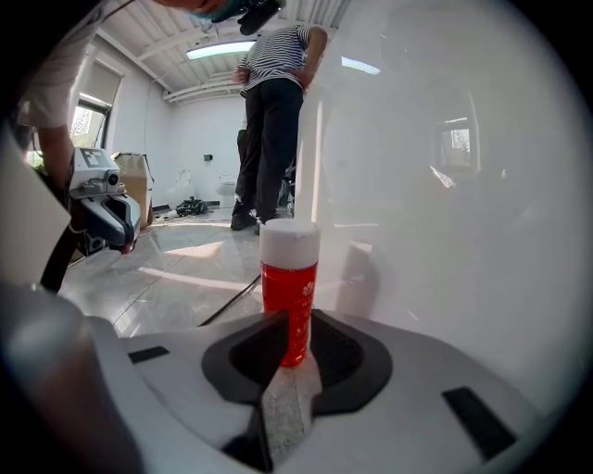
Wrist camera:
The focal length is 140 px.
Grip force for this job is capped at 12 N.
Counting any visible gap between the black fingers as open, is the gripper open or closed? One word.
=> Open
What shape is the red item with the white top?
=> It's a tall, narrow cylinder.
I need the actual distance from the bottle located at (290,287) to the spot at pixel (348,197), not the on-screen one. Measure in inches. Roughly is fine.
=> 5 inches
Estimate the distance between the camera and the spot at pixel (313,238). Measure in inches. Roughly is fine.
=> 4 inches
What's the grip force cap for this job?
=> The grip force cap is 12 N.
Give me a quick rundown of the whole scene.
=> A red bottle with a white cap is at the gripper, next to a glossy white surface. Behind it is a bright room with a shiny grey floor and white walls, where someone in a striped shirt and dark trousers is standing. On the left, another person is holding a grey and white device.
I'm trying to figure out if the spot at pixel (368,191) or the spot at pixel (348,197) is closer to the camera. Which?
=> The spot at pixel (368,191)
